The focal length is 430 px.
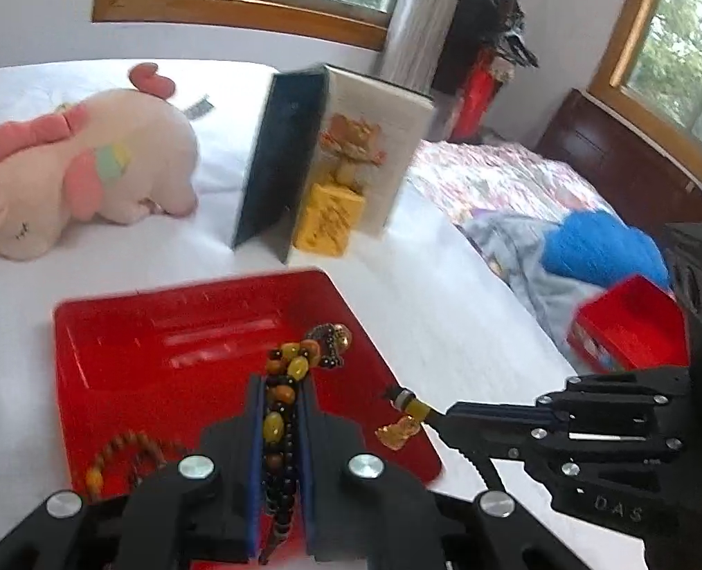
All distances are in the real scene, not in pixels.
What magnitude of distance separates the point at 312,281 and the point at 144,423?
0.664 feet

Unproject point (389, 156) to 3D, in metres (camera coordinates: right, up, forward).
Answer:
(0.050, 0.157, 0.507)

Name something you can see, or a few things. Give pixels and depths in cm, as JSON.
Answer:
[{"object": "pink plush unicorn", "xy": [77, 169], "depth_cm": 33.3}]

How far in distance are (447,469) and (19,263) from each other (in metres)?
0.490

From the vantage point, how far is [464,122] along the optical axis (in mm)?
2365

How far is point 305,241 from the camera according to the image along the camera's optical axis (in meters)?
0.527

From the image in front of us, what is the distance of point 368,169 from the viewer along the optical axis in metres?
0.500

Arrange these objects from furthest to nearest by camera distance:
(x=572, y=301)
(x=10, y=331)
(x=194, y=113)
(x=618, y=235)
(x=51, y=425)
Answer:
(x=618, y=235) → (x=572, y=301) → (x=194, y=113) → (x=10, y=331) → (x=51, y=425)

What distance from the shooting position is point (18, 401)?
261 mm

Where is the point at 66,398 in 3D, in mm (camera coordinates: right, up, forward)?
(-206, -86, 254)

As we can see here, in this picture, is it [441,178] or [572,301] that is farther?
[441,178]

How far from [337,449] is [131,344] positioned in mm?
322

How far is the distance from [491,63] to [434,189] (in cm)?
121.5

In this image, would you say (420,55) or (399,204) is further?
(420,55)

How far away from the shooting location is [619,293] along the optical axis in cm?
72.7

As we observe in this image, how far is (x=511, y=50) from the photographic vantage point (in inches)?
82.19

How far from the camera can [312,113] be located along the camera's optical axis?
0.453 m

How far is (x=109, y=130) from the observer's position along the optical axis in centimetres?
36.2
